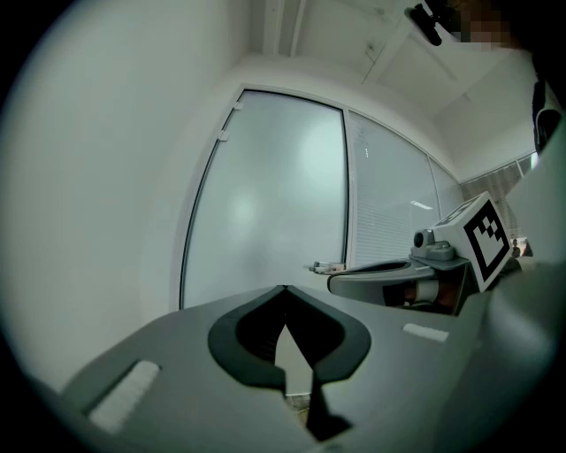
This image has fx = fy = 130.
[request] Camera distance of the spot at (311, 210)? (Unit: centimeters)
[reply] Estimated at 72.2 centimeters.
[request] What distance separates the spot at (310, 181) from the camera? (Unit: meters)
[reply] Around 0.743 meters.
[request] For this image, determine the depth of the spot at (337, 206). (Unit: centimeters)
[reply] It's roughly 74.4 centimeters from the lens.
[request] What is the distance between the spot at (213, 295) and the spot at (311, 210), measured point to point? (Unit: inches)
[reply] Straight line: 27.4 inches.
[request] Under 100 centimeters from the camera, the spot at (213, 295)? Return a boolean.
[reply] true
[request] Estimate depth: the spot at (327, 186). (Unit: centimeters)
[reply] Estimated at 75.3 centimeters.
